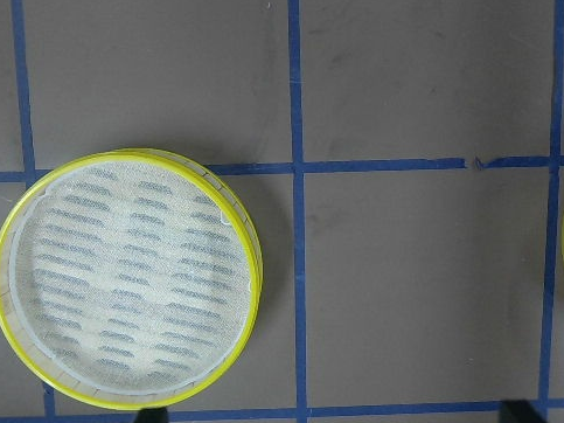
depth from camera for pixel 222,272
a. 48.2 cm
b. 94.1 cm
a
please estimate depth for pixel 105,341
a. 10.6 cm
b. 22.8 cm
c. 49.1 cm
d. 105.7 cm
c
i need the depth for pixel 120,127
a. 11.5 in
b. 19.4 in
b
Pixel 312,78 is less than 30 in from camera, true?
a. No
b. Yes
b
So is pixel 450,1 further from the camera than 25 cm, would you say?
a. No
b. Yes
b
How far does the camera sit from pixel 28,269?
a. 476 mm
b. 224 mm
a
